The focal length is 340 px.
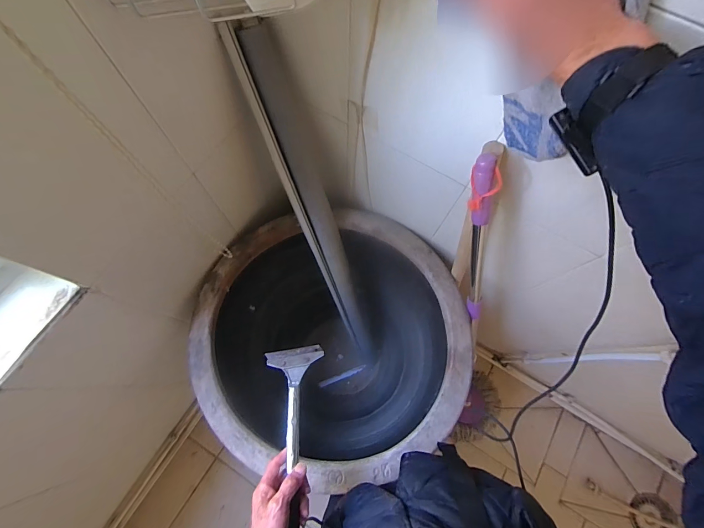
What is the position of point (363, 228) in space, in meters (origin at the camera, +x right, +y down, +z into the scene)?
(0.029, -0.091, 0.854)

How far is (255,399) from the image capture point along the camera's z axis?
99.7 cm

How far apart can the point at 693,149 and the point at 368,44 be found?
0.39 m

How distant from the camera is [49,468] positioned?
69.0cm

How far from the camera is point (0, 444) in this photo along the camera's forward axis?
545 millimetres

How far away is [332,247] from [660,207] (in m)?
0.68

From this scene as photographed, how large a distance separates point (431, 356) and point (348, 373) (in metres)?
0.50

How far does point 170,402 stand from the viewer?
1.02 m

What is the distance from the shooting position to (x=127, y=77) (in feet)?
1.33

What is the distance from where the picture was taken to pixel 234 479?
4.224 feet

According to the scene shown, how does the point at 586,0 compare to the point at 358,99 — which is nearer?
the point at 586,0

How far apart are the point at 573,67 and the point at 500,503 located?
50.7cm

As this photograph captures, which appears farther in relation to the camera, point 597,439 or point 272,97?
point 597,439

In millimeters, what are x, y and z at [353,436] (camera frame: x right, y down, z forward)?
(4, 551, 1070)

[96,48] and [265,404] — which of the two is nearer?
[96,48]

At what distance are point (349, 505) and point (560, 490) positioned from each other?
115.5 cm

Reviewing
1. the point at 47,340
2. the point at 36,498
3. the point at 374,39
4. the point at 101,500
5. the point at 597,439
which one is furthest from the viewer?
the point at 597,439

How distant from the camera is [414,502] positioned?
0.47 meters

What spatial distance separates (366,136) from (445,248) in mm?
324

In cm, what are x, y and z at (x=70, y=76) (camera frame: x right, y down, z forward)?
(-27.0, -17.9, 32.1)

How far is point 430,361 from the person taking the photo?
981mm

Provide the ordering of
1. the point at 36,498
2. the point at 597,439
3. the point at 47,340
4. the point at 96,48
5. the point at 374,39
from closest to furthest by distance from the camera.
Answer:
the point at 96,48 → the point at 374,39 → the point at 47,340 → the point at 36,498 → the point at 597,439

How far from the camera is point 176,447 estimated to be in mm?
1205
